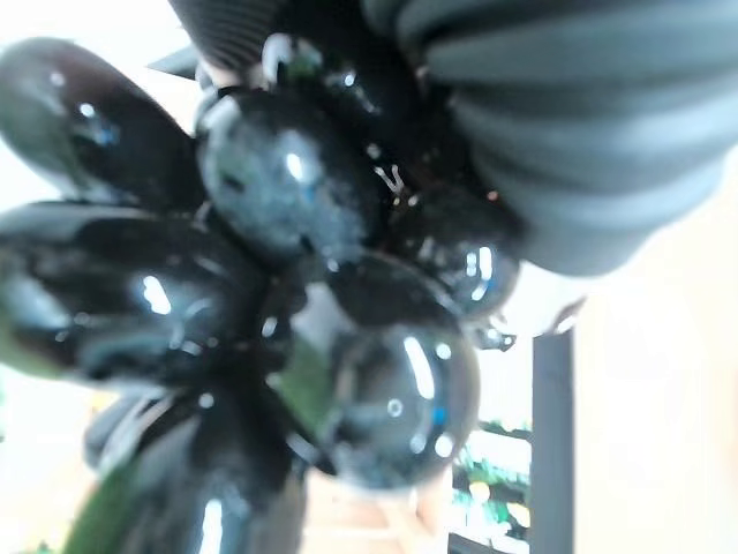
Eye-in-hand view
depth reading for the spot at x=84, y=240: 5.5 cm
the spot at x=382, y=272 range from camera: 6.1 cm
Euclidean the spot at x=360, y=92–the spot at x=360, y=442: 6.0 cm
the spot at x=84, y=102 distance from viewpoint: 6.0 cm
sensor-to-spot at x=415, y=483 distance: 5.9 cm
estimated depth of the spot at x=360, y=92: 6.6 cm
